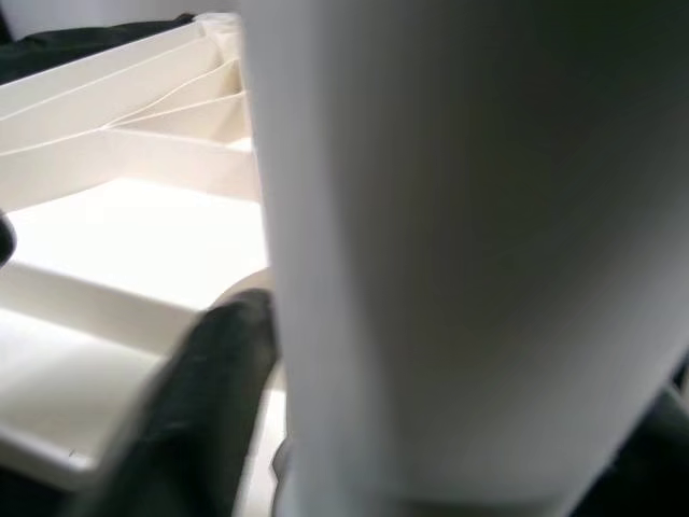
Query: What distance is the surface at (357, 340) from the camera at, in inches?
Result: ~2.5 inches
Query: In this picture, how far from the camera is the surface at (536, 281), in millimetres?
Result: ~52 millimetres
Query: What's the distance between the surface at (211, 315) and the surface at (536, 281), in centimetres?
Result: ~5.4 centimetres
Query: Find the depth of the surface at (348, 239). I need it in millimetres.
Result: ~58 millimetres
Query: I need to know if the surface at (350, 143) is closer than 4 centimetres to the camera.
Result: No
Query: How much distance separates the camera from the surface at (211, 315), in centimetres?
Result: ~7.8 centimetres
